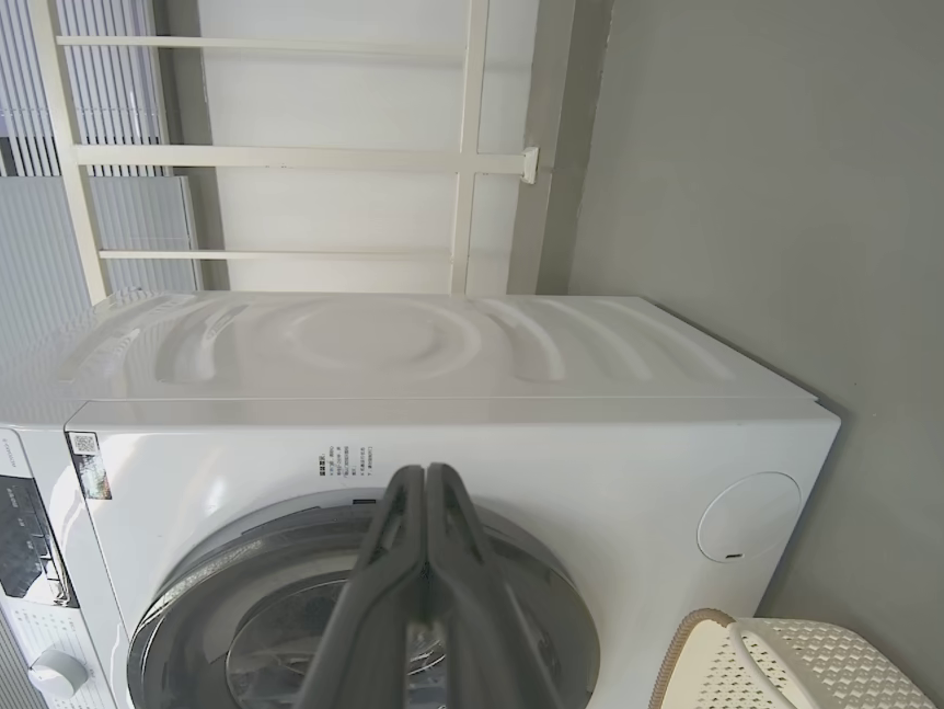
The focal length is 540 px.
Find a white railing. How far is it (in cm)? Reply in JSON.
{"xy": [465, 162], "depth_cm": 105.8}
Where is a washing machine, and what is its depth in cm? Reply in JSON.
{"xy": [173, 456], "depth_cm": 40.4}
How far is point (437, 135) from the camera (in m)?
1.059
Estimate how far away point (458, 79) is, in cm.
102.5
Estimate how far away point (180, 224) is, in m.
1.030
